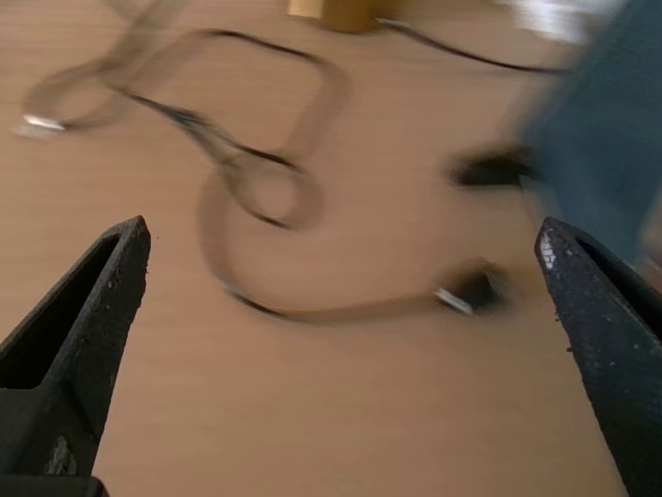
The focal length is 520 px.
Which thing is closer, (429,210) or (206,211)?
(206,211)

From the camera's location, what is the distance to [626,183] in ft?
1.040

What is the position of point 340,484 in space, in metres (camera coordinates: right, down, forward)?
(0.005, 0.133, 0.288)

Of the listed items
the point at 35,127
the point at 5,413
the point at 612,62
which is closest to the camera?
the point at 5,413

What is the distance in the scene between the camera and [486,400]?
329mm

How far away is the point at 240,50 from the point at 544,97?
0.243 m

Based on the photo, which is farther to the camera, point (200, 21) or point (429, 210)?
point (200, 21)

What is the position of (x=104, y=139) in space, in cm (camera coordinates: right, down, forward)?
(-16.4, -7.8, 36.1)

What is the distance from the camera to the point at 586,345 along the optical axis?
10.2 cm

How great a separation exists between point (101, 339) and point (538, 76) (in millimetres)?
484

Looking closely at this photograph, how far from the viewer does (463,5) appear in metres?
0.502

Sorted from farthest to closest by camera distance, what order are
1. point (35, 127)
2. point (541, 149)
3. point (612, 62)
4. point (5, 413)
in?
1. point (541, 149)
2. point (35, 127)
3. point (612, 62)
4. point (5, 413)

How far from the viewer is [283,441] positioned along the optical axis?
0.293m

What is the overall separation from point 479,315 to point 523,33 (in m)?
0.302

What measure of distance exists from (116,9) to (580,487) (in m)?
0.488

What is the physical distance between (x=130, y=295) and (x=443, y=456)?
0.257 metres

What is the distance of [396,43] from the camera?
46.2 cm

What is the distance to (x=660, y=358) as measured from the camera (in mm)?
81

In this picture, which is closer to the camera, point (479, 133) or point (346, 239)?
point (346, 239)

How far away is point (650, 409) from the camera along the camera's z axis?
83mm

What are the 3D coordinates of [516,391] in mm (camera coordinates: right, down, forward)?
(119, 92, 336)

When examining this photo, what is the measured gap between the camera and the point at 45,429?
0.221 ft

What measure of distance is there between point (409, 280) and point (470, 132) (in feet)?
0.497
